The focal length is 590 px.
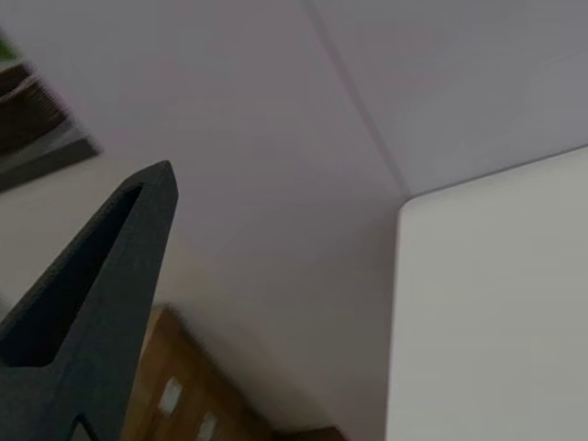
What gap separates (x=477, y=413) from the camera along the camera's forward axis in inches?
23.70

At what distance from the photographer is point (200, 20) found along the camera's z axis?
0.785 metres

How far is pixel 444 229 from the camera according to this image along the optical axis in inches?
32.88

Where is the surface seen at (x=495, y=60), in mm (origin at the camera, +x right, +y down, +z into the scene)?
(265, -210, 747)

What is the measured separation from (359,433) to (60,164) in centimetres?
89.7

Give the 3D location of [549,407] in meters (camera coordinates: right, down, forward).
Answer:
(0.253, 0.186, 0.564)

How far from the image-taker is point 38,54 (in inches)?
34.12

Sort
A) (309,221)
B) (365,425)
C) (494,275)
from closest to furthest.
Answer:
(494,275) < (309,221) < (365,425)

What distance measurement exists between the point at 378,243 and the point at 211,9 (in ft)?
1.509

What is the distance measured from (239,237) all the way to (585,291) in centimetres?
58.7

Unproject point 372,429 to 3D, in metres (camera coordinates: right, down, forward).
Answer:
(0.190, 0.498, 1.408)

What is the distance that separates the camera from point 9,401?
7.4 centimetres

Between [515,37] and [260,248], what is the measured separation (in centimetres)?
55.1

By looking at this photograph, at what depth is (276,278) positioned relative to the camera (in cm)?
110.3

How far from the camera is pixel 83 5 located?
801 mm

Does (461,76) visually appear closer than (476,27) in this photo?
No

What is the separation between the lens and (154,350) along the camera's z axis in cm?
126.7

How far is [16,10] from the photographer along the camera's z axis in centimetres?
82.4

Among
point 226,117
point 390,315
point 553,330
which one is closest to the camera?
point 553,330

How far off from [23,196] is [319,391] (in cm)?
73.4

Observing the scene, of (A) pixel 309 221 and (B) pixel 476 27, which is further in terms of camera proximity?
(A) pixel 309 221

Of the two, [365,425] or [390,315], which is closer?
[390,315]

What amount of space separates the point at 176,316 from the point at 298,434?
560mm
